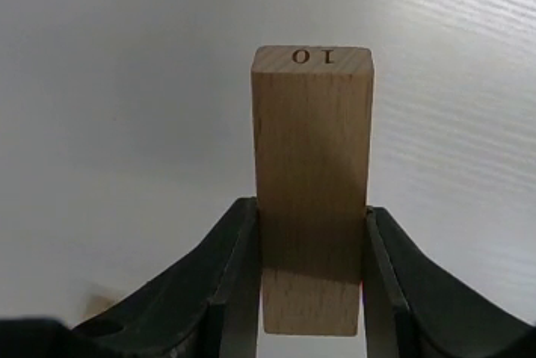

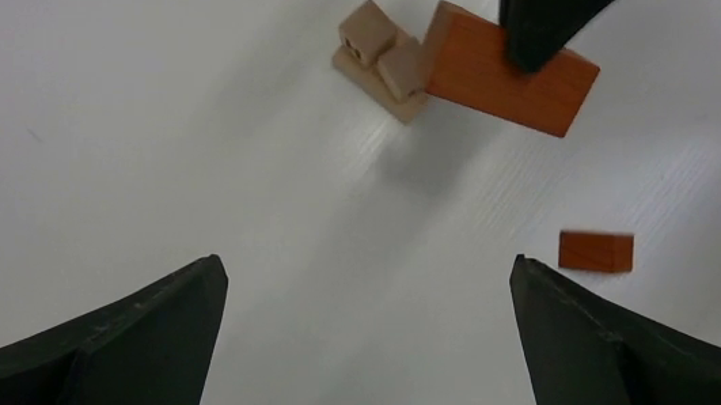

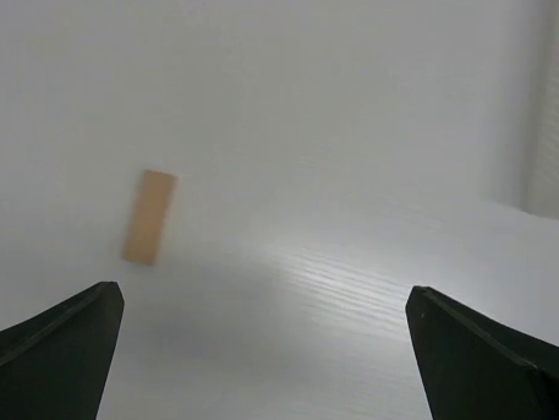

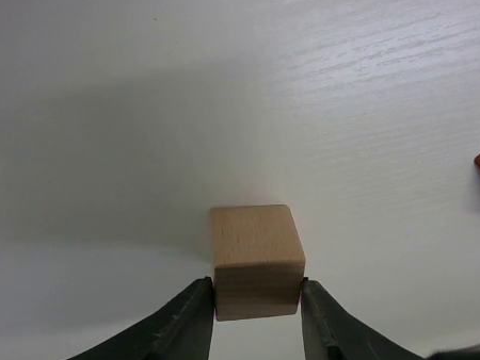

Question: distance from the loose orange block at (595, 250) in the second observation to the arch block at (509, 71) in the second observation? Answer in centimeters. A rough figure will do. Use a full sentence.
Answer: The real-world distance between the loose orange block at (595, 250) in the second observation and the arch block at (509, 71) in the second observation is approximately 24 cm.

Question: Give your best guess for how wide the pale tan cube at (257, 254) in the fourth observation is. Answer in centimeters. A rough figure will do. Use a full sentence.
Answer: The estimated width of the pale tan cube at (257, 254) in the fourth observation is 3 cm.

